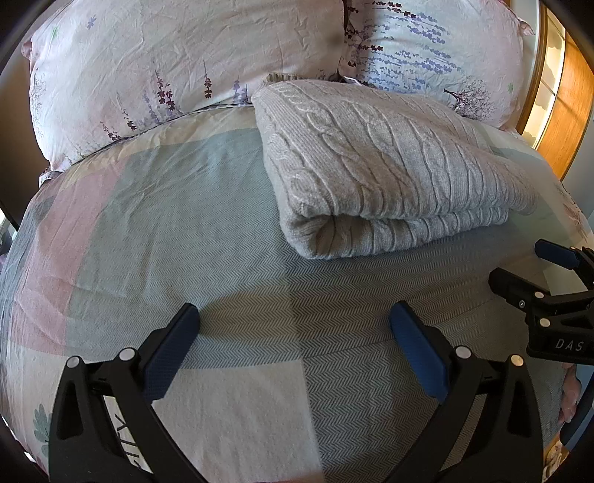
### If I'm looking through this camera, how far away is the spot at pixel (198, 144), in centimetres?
19.2 cm

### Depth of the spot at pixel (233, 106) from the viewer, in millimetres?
242 mm

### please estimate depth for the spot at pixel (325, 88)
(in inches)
5.0 in

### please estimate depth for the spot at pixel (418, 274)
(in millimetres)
115 mm

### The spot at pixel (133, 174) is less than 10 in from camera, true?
Yes

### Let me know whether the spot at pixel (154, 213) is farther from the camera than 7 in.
No

